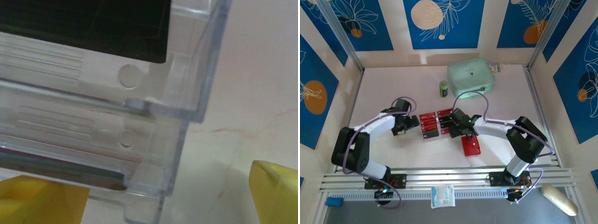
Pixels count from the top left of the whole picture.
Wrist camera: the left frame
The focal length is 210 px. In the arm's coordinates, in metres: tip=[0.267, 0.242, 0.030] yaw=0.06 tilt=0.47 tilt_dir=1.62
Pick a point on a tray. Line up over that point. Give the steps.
Tray: at (204, 62)
Where the gripper would land: (170, 159)
Error right in the image ≈ 0.017 m
Error up in the image ≈ 0.050 m
Image right, in the arm's axes = (cos(yaw), sin(yaw)) = (cos(0.06), sin(0.06)) = (0.998, 0.060)
Image up, in the arm's axes = (-sin(yaw), cos(yaw)) = (-0.060, 0.998)
Move = error right · image right + error up · image up = 0.017 · (0.998, 0.060) + 0.050 · (-0.060, 0.998) = (0.014, 0.051) m
New position = tip + move = (0.267, 0.242) + (0.014, 0.051) = (0.281, 0.293) m
Distance to move = √(0.014² + 0.051²) = 0.053 m
Already lined up (within 0.02 m)? 0.053 ≥ 0.02, so no
